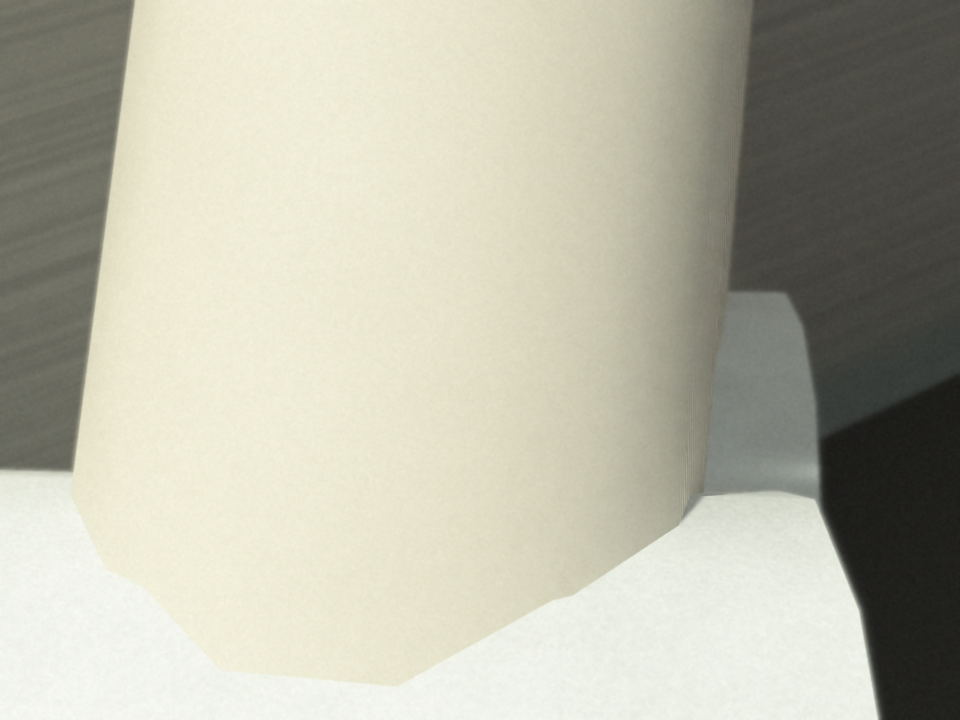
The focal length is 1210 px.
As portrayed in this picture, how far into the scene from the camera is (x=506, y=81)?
118 mm

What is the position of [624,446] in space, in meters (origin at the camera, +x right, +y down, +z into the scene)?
(0.015, 0.009, 0.124)

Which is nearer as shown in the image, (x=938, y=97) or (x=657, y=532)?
(x=657, y=532)

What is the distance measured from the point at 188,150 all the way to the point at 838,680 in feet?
0.268

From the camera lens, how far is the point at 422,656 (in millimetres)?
113

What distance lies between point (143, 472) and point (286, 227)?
0.095 ft

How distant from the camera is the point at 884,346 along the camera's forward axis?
0.552 metres

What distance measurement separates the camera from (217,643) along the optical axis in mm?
114

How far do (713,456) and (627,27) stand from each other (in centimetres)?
14.0

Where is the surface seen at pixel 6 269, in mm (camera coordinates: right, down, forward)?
(-118, -23, 302)

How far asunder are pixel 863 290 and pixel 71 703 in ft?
1.470

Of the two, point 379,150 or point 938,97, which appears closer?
point 379,150

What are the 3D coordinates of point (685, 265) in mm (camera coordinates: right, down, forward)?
(22, -10, 130)

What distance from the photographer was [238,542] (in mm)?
114

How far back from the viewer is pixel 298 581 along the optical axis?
0.114 metres

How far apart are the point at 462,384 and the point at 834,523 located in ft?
1.303

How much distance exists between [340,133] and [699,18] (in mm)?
43

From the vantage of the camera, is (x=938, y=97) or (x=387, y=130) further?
(x=938, y=97)

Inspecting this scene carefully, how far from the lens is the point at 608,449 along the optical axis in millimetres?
122

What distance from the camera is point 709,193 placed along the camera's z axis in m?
0.133

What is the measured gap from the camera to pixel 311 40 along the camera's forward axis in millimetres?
118
